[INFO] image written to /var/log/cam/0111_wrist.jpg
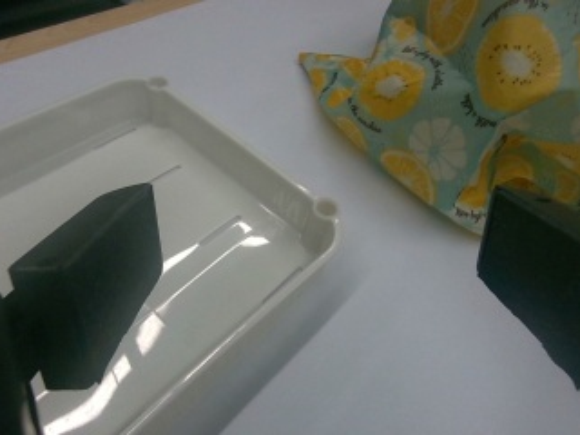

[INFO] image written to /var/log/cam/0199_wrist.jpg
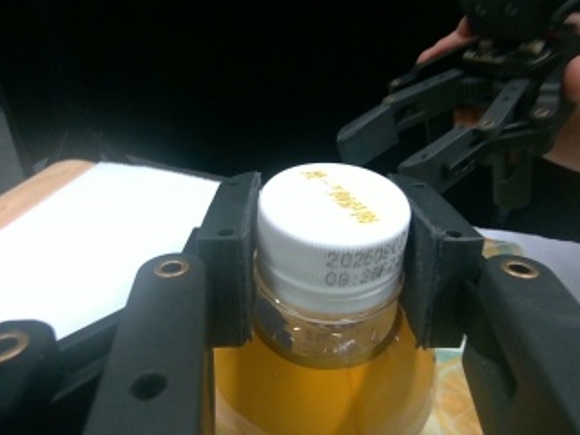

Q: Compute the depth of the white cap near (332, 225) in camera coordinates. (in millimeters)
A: Roughly 82 mm
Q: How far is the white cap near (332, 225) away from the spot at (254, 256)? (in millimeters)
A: Roughly 21 mm
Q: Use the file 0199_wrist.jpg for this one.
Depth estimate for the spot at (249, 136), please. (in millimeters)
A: Roughly 1279 mm
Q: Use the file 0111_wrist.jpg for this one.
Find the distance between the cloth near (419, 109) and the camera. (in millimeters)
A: Roughly 269 mm
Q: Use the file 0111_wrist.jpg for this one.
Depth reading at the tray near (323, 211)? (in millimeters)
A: Roughly 242 mm
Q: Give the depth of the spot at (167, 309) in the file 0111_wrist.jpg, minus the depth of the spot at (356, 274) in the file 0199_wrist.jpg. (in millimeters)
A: 145 mm
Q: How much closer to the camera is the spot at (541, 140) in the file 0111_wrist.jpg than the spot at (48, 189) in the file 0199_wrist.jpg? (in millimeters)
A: 181 mm
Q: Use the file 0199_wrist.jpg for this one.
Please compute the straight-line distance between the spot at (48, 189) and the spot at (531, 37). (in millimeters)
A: Roughly 455 mm
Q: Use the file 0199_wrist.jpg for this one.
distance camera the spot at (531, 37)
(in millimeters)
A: Roughly 206 mm
